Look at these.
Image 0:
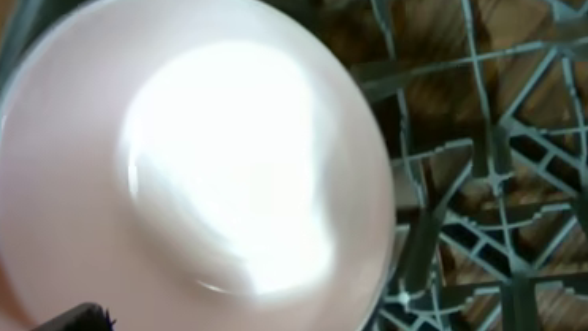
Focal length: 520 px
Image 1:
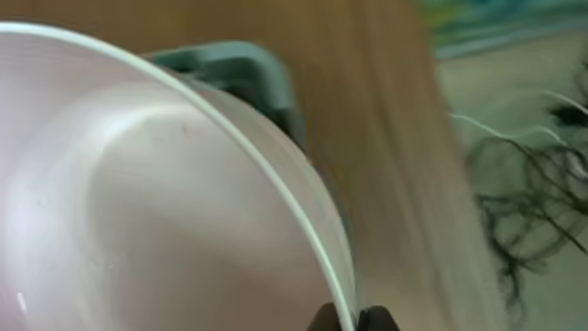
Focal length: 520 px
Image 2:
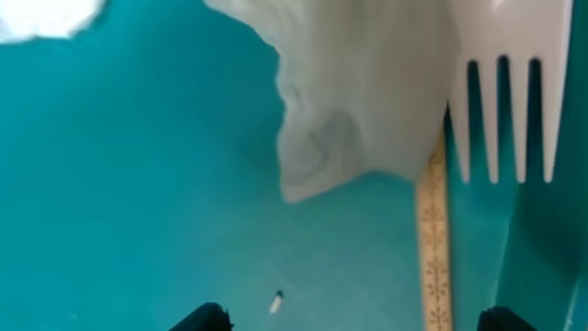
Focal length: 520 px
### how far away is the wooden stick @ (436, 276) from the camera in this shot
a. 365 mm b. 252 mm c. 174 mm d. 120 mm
d

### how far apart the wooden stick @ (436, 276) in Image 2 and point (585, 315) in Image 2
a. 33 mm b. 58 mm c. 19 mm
a

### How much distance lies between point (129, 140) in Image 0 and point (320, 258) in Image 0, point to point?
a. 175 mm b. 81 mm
b

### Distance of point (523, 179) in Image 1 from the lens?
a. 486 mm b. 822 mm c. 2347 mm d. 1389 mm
d

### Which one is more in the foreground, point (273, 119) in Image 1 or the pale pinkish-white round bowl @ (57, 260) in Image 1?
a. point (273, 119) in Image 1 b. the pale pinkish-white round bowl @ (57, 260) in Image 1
b

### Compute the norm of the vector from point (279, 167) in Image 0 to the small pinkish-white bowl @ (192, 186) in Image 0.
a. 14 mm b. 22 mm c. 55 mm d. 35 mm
d

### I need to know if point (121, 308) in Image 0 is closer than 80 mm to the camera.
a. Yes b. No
b

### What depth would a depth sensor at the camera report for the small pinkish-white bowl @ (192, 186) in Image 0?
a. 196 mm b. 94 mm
a

